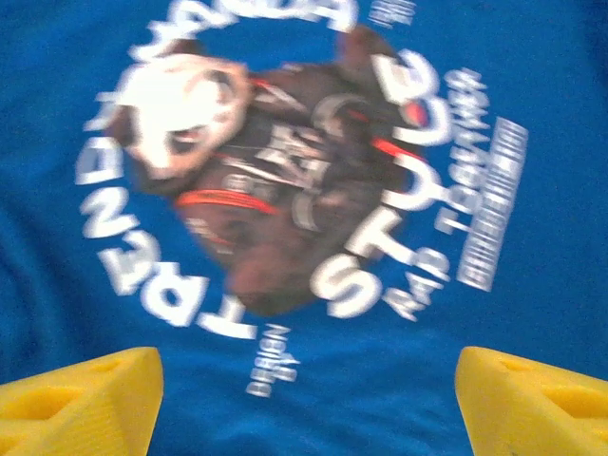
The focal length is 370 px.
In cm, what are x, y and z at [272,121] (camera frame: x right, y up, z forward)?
(-2.1, 6.1, 21.7)

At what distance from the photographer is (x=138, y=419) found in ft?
0.27

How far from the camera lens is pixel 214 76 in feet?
0.74

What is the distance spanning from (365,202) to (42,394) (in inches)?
6.33

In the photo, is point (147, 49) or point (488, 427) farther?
point (147, 49)

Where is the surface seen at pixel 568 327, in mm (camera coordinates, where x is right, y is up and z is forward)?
(126, -50, 178)

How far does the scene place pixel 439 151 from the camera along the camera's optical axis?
0.21 meters

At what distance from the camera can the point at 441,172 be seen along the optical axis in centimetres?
20.3

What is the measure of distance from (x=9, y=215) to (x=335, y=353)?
0.655 ft

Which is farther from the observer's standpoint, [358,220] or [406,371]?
[358,220]

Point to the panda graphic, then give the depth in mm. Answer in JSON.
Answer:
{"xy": [275, 180], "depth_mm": 209}

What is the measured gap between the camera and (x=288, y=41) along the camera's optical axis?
0.23 m

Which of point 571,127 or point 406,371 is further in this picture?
point 571,127

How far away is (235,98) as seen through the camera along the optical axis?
0.22 metres

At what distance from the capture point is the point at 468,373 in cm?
8.6

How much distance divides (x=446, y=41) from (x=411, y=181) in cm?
9.3

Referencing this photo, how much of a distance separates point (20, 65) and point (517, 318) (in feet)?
1.08

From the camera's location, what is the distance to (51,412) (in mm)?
71
